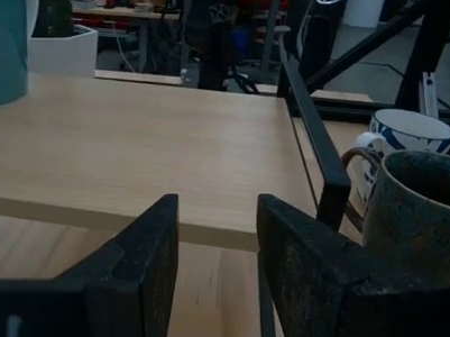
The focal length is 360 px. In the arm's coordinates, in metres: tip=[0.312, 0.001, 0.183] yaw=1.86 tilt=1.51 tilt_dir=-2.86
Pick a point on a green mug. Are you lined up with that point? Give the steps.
Green mug: at (443, 208)
Spot straight below the gripper: (210, 316)
Gap right in the image ~ 0.177 m
Gap up in the image ~ 0.127 m
Image right, in the arm's axes = (cos(yaw), sin(yaw)) = (cos(1.86), sin(1.86)) = (-0.285, 0.958)
Image up, in the arm's axes = (-sin(yaw), cos(yaw)) = (-0.958, -0.285)
Move = gap right * image right + gap up * image up = 0.177 * (-0.285, 0.958) + 0.127 * (-0.958, -0.285) = (-0.172, 0.133) m
New position = tip + move = (0.312, 0.001) + (-0.172, 0.133) = (0.140, 0.134) m
Distance to move = sqrt((-0.172)**2 + 0.133**2) = 0.217 m
Lined up (within 0.02 m)? 0.217 >= 0.02, so no
